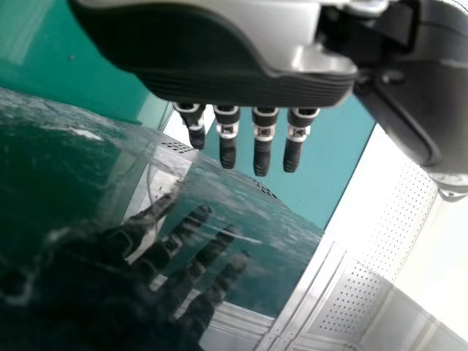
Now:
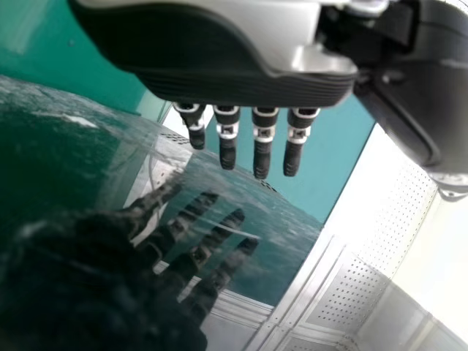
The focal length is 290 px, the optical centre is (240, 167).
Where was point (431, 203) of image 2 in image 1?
[432, 204]
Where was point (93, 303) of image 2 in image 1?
[116, 300]
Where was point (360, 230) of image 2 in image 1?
[361, 234]
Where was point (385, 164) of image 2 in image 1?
[383, 168]
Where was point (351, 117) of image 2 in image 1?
[349, 122]
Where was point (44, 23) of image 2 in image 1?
[48, 38]
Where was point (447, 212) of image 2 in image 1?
[447, 213]
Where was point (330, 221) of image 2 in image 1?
[330, 227]
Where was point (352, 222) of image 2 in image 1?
[352, 227]
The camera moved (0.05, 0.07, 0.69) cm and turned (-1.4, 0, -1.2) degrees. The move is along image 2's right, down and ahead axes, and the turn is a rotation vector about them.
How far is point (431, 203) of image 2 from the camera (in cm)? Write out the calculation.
Match in image 1: (432, 204)
Lens distortion: too large to triangulate
Depth by eye ~ 76.9 cm
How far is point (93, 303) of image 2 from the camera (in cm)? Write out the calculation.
Match in image 1: (116, 300)
Lens distortion: too large to triangulate
Depth by eye ~ 3.7 cm
